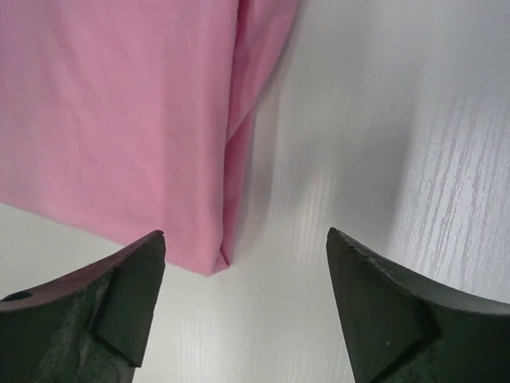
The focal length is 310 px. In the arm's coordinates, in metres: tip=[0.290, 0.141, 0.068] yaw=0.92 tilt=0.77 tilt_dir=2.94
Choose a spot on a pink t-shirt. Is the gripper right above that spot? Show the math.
Pink t-shirt: at (128, 96)
Spot straight below the gripper: (280, 211)
Error right in the image ≈ -0.104 m
Error up in the image ≈ 0.072 m
Image right, in the arm's axes = (cos(yaw), sin(yaw)) = (cos(0.92), sin(0.92)) = (0.606, 0.796)
Image up, in the arm's axes = (-sin(yaw), cos(yaw)) = (-0.796, 0.606)
Move = error right * image right + error up * image up = -0.104 * (0.606, 0.796) + 0.072 * (-0.796, 0.606) = (-0.120, -0.039) m
New position = tip + move = (0.290, 0.141) + (-0.120, -0.039) = (0.170, 0.102) m
Length of the move = sqrt((-0.120)^2 + (-0.039)^2) = 0.126 m
Lined up (within 0.02 m)? 0.126 >= 0.02, so no
